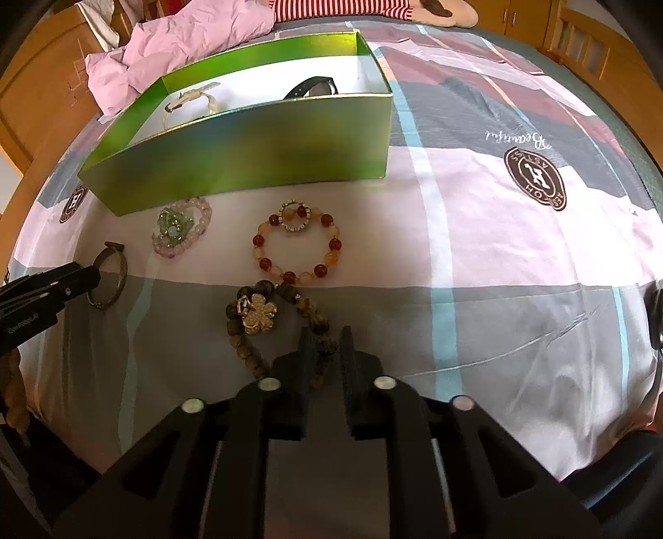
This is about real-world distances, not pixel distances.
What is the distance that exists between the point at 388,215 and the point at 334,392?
11.6 cm

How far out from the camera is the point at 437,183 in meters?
0.177

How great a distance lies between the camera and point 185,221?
0.591 feet

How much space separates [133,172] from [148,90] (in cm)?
18.0

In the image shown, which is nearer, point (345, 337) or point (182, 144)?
point (345, 337)

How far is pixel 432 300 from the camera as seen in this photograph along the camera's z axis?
0.140 meters

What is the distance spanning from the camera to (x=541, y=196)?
0.545 ft

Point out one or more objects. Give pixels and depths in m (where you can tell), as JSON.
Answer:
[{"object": "small sparkly ring charm", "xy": [296, 245]}, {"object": "gold flower charm", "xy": [265, 319], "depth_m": 0.136}, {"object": "striped patchwork bedsheet", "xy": [476, 231], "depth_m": 0.157}]

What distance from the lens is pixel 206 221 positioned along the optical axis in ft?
0.590

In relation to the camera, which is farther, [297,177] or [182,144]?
[297,177]

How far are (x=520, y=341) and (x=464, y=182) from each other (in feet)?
0.419

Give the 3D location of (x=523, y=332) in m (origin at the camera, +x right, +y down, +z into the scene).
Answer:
(0.125, 0.040, 0.124)

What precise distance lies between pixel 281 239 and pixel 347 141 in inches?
3.05

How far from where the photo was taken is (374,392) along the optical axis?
0.075m

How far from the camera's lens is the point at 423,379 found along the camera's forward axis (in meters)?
0.122

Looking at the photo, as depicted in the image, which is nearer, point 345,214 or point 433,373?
point 433,373

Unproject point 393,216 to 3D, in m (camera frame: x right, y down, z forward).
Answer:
(0.044, -0.036, 0.166)

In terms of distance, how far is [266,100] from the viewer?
255 millimetres
